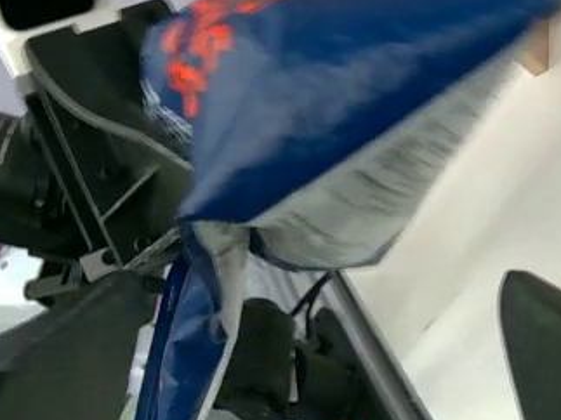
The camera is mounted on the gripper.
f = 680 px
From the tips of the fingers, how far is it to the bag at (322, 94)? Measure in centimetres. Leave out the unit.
4.3
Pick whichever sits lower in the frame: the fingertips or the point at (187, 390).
the point at (187, 390)
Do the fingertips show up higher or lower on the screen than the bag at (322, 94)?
lower
